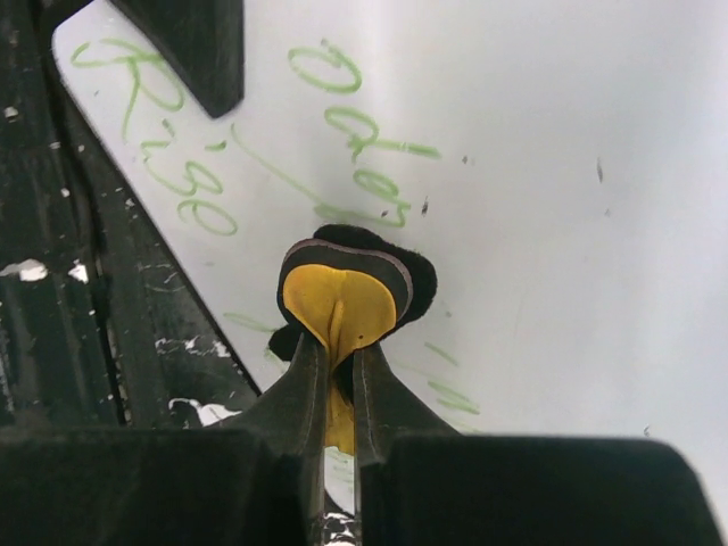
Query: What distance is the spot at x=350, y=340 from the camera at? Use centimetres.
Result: 12.3 centimetres
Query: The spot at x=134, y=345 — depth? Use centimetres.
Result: 29.4 centimetres
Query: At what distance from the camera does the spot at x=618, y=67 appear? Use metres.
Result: 0.104 metres
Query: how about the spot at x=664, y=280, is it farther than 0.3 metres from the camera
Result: no
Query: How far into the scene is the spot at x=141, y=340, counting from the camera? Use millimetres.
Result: 294 millimetres
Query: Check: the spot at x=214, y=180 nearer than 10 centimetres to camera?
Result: no
